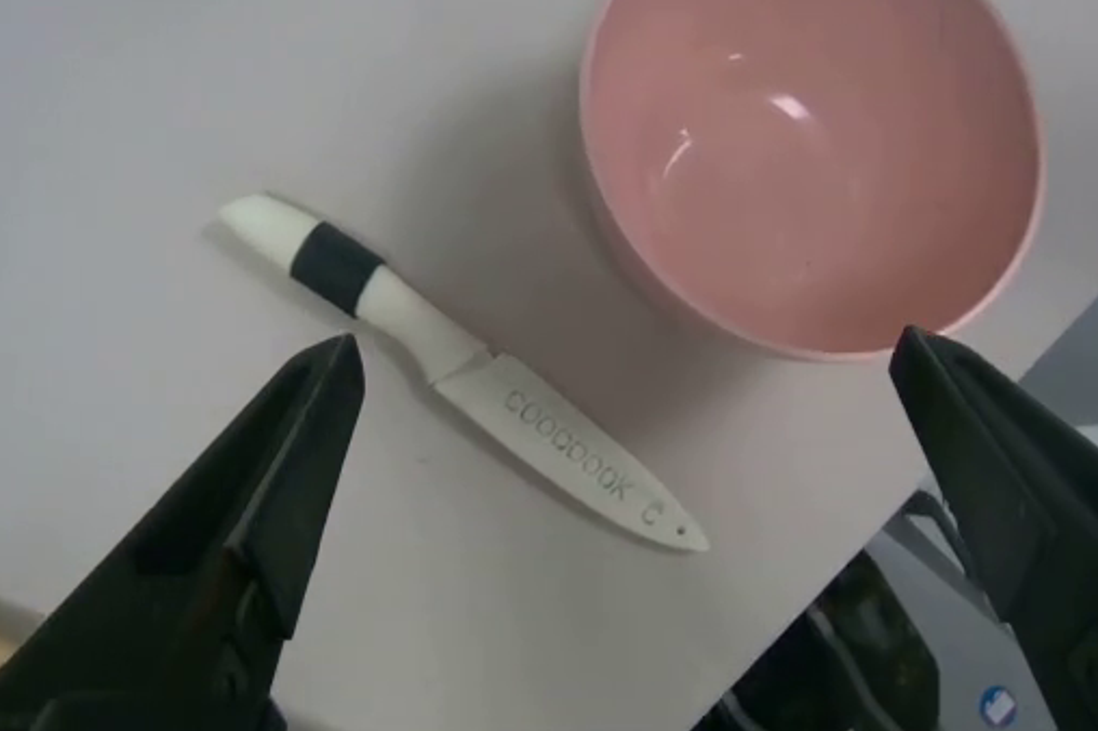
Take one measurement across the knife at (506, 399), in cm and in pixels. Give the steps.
Real span ≈ 20.3 cm
Edge pixels: (246, 197), (700, 550)
Apparent span = √((700 - 246)² + (550 - 197)²) = 575 px
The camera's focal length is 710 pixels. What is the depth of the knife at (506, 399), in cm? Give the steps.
Depth = focal length × real span / apparent span = 710 × 20.3 / 575 = 25.1 cm
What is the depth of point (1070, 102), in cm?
32.0
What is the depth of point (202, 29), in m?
0.27
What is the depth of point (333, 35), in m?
0.27
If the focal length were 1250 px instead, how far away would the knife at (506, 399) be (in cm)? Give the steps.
Depth = focal length × real span / apparent span = 1250 × 20.3 / 575 = 44.1 cm
